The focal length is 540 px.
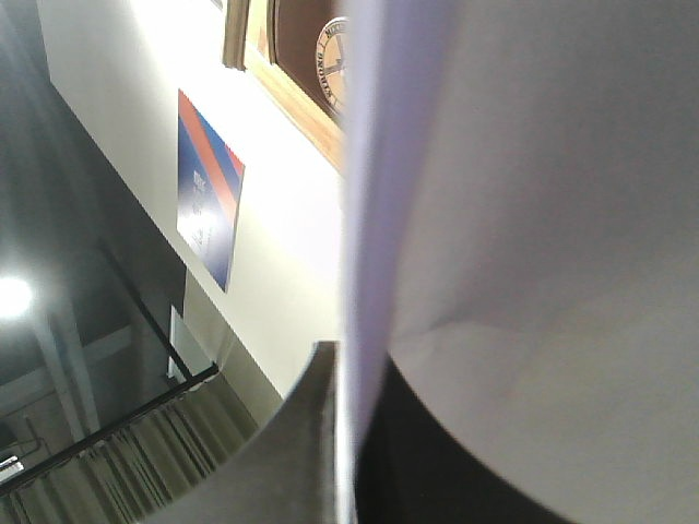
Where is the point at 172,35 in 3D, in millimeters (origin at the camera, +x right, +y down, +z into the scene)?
(-417, -498, 1292)

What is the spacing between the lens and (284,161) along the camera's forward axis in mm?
1116

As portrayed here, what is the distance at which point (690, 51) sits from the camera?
242mm

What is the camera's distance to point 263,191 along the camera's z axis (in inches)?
48.37

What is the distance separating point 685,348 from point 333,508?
0.965 feet

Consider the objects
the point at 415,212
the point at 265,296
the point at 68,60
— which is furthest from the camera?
the point at 68,60

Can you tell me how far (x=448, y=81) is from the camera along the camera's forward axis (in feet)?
0.77

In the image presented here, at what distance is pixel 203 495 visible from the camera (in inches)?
2.48

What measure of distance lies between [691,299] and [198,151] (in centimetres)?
130.3

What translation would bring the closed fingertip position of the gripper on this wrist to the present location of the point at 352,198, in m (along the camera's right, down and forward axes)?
(0.001, -0.042, 0.014)

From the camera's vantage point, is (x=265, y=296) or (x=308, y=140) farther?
(x=265, y=296)

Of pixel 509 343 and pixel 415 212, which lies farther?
pixel 509 343

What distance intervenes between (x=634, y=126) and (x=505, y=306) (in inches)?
4.19

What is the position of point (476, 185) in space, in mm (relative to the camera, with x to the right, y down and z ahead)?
(66, -30, 275)

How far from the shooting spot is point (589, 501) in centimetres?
35.9

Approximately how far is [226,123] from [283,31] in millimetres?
353

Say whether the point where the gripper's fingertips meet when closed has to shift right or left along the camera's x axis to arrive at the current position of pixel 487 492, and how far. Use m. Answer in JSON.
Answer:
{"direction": "right", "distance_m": 0.017}

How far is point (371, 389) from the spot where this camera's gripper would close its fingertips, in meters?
0.03

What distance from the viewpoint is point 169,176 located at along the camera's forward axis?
1645 millimetres

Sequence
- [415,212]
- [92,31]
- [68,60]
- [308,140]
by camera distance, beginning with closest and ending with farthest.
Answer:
[415,212]
[308,140]
[92,31]
[68,60]

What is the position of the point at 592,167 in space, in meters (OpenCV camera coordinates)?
(0.122, -0.038, 0.270)

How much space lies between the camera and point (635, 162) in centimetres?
26.1

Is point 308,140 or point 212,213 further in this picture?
point 212,213

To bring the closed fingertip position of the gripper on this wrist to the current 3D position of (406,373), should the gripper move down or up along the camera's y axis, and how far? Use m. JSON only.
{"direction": "down", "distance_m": 0.056}

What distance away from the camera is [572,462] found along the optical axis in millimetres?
370

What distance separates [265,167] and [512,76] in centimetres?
95.7

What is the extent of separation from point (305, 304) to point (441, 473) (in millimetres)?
1236
